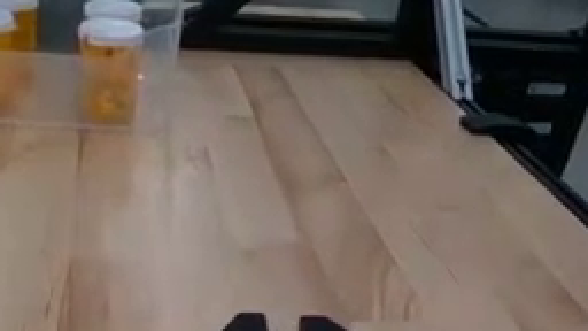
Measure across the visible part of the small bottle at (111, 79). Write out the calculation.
Real size ≈ 7.4 cm
Edges: (111, 19), (111, 122)
Apparent size = 122 - 19 = 103 px
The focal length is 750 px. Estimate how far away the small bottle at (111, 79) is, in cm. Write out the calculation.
Distance from the camera = focal length * real size / apparent size = 750 * 7.4 / 103 = 53.9 cm
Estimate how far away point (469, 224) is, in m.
0.488
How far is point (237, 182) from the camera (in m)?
0.508
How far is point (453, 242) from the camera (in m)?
0.466
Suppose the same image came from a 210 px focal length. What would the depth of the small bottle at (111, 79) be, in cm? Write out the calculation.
Distance from the camera = focal length * real size / apparent size = 210 * 7.4 / 103 = 15.1 cm
